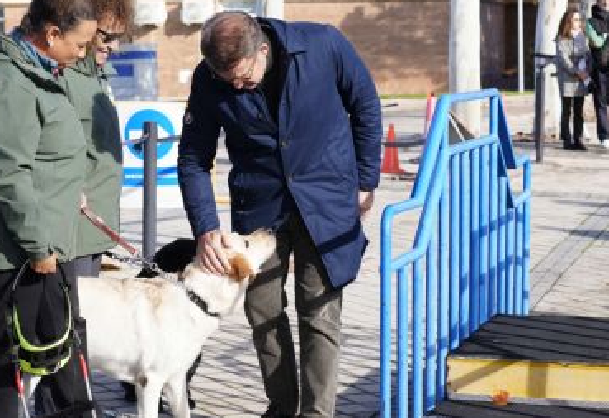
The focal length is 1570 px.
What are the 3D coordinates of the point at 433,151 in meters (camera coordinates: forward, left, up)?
(6.12, -0.50, 0.22)

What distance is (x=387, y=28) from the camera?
4606cm

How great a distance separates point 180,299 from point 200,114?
761 mm

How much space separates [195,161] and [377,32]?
40.2 meters

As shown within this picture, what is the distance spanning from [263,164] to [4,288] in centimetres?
114

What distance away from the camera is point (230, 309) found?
610 centimetres

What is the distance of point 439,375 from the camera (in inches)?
257

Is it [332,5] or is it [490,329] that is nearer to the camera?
[490,329]

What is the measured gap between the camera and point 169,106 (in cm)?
1199

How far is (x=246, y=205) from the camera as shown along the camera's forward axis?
6.23 m

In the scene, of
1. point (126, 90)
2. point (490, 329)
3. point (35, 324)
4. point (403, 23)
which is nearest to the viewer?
point (35, 324)

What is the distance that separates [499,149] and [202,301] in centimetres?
214

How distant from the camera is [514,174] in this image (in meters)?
17.5

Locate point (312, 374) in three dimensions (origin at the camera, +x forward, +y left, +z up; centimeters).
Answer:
(626, -3, -66)

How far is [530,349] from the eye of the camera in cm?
680

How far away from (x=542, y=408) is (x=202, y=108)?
1.83m

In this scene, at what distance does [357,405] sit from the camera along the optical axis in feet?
23.9

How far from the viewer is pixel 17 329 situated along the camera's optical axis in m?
5.65

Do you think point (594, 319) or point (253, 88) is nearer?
point (253, 88)

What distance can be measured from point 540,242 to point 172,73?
35.9m

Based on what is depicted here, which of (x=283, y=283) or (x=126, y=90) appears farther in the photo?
(x=126, y=90)

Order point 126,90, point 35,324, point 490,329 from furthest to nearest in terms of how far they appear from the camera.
point 126,90 → point 490,329 → point 35,324

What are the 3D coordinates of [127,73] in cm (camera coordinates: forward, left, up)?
(2576, 290, 222)
